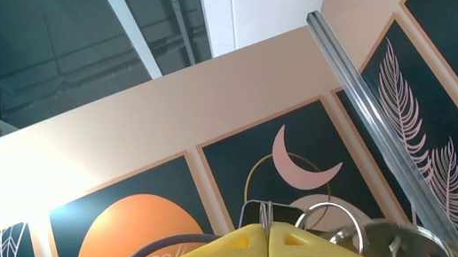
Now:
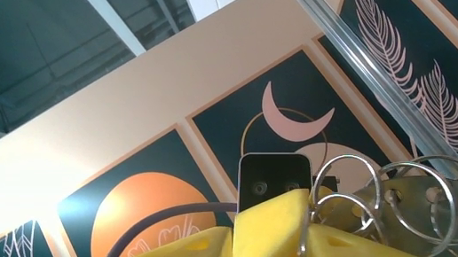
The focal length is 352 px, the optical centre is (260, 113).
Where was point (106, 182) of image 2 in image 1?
[106, 196]
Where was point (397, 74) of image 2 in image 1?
[408, 141]
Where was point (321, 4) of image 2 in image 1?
[345, 60]
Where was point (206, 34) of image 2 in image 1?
[230, 68]
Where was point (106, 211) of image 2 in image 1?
[101, 226]
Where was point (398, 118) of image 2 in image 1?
[403, 183]
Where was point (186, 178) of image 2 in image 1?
[186, 207]
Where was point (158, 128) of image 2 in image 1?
[167, 152]
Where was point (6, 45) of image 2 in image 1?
[20, 33]
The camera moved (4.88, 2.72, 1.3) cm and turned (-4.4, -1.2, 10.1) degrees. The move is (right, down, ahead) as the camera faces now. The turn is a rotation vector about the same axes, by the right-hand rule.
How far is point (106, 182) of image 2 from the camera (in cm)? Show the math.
In image 1: (106, 196)
Lens distortion: small
Corrected for the turn = (106, 196) rotated by (4.4, 1.2, -10.1) degrees = (131, 192)
Parallax in x = 131 − 106 = 25 px
Pixels from centre = 131 − 260 = -129 px
Depth = (focal length × move right − pixels from centre × move ahead) ÷ parallax = (352 × 4.88 − (-129) × 1.3) ÷ 25 = (1717.76 − (-167.7)) ÷ 25 = 1885.46 ÷ 25 = 75.4 cm
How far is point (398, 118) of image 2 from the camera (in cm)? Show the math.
In image 1: (403, 183)
Lens distortion: small
Corrected for the turn = (403, 183) rotated by (4.4, 1.2, -10.1) degrees = (418, 129)
Parallax in x = 418 − 398 = 20 px
Pixels from centre = 418 − 260 = 158 px
Depth = (focal length × move right − pixels from centre × move ahead) ÷ parallax = (352 × 4.88 − 158 × 1.3) ÷ 20 = (1717.76 − 205.4) ÷ 20 = 1512.36 ÷ 20 = 75.6 cm
